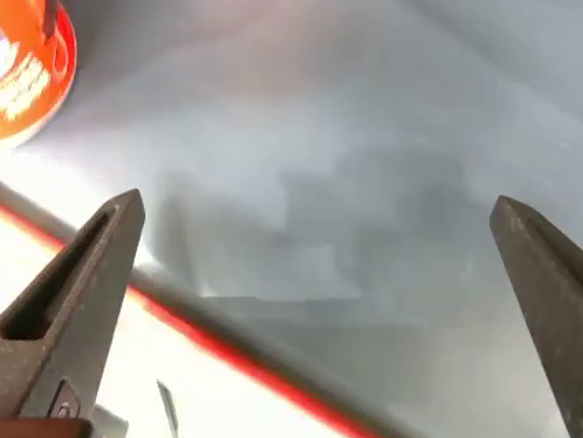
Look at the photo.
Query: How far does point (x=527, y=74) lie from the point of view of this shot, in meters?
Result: 0.191 m
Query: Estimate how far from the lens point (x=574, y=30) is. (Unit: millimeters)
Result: 201 mm
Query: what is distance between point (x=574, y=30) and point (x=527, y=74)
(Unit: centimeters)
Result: 3.5 cm
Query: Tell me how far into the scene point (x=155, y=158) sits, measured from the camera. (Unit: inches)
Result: 6.0 in
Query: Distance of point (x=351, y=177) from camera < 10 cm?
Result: no
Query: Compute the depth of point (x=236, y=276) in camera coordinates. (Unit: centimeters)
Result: 15.0 cm
